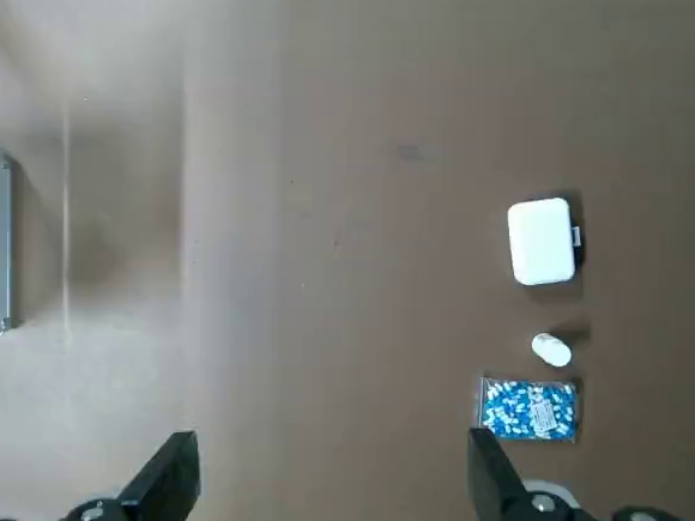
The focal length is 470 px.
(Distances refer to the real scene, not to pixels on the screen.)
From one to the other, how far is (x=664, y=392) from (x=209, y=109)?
743mm

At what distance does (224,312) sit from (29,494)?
0.399 metres

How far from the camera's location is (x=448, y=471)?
650mm

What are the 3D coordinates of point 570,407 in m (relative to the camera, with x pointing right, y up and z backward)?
(0.311, -0.205, -0.628)

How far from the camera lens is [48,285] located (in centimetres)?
65.8

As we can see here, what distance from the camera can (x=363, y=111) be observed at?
2.050 feet

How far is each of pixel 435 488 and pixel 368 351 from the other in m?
0.223

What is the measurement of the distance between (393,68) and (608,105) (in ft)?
0.956

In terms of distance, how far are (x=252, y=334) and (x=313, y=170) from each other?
24.2 cm

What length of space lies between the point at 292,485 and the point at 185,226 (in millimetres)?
398

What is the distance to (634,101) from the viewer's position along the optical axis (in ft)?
1.998

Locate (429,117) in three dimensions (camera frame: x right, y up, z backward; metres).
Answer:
(0.110, 0.191, -0.622)

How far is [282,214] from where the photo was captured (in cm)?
63.8

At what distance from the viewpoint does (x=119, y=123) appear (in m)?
0.639

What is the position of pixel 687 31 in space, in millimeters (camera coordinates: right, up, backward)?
(448, 302, -601)

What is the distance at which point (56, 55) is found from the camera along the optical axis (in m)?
0.637

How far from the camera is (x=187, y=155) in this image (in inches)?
25.12

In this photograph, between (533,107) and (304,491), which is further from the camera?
(304,491)

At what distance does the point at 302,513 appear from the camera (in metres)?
0.662
